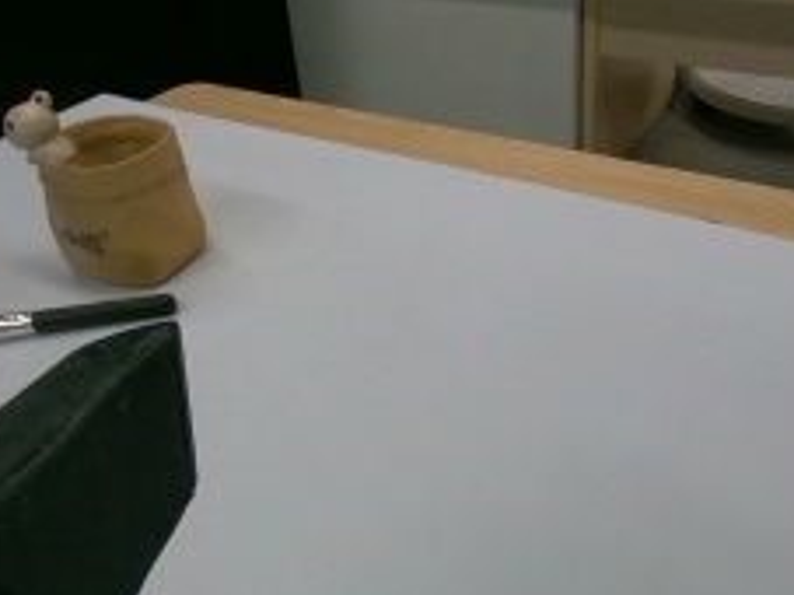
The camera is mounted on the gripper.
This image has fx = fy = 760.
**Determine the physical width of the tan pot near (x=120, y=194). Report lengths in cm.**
around 7.8 cm

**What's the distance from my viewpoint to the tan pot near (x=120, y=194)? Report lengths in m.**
around 0.395 m

